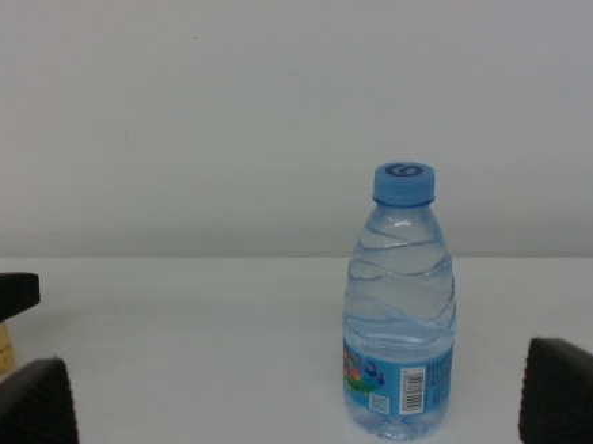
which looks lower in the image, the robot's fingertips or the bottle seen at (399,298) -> the robot's fingertips
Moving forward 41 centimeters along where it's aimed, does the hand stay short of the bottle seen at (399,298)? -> no
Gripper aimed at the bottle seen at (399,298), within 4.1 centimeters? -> no
